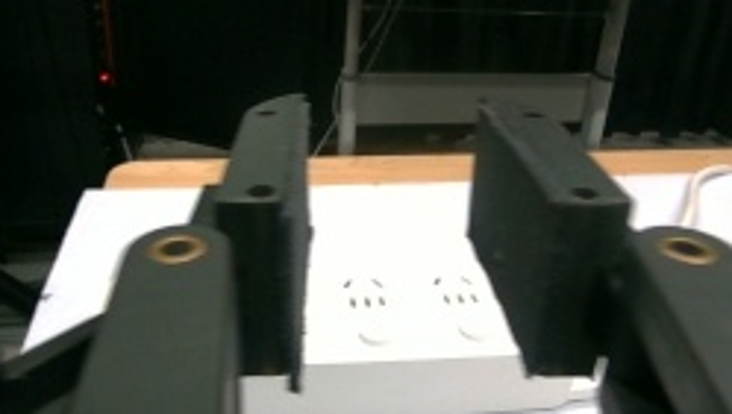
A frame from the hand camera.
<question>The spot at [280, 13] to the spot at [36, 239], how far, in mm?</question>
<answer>It's about 999 mm.</answer>
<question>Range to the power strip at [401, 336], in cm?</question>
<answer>Looks like 26 cm.</answer>
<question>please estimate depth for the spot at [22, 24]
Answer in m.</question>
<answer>1.25 m.</answer>
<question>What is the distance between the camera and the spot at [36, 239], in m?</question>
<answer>I'd say 1.44 m.</answer>
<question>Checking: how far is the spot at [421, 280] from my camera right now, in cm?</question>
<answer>The depth is 30 cm.</answer>
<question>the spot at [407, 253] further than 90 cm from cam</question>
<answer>No.</answer>
